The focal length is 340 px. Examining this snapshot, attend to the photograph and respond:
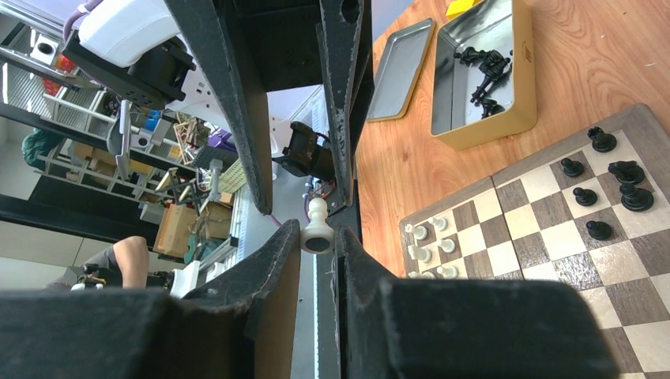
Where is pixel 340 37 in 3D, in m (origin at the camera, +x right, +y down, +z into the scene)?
(0.004, -0.060, 0.135)

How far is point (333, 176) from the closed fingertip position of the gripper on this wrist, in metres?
0.53

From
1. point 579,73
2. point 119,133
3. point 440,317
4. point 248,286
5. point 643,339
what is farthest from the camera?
point 119,133

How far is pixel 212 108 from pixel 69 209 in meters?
4.21

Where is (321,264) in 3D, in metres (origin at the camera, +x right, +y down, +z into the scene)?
(-0.020, 0.143, 0.635)

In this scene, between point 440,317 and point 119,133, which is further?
point 119,133

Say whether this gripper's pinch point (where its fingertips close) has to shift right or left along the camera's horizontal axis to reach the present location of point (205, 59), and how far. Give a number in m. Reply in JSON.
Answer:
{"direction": "left", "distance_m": 0.045}

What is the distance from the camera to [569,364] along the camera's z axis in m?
0.03

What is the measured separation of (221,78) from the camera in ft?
0.46

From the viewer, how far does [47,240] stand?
3494mm

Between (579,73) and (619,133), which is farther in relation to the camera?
(579,73)

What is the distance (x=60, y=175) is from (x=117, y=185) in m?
0.57

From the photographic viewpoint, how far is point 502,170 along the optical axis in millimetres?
379

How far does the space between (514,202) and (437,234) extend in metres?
0.10

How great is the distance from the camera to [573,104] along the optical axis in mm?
364

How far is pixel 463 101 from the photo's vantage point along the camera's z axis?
0.49 m

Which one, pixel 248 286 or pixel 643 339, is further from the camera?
pixel 643 339

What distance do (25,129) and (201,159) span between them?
393.6 cm

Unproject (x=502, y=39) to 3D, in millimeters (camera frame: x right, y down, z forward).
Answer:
(235, -204, 462)

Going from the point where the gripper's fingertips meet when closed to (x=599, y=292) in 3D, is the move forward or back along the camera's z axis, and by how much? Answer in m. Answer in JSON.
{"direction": "forward", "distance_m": 0.125}

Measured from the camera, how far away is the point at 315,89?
911 millimetres

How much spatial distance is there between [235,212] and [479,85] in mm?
859

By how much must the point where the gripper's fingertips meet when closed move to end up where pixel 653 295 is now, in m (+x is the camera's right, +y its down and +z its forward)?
(0.244, 0.062, 0.100)

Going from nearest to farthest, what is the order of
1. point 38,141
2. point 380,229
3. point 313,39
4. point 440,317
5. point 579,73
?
point 440,317 < point 313,39 < point 579,73 < point 380,229 < point 38,141

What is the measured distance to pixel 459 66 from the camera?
51.7 centimetres

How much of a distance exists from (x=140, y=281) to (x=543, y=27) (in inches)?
49.91

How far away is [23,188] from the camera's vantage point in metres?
3.54
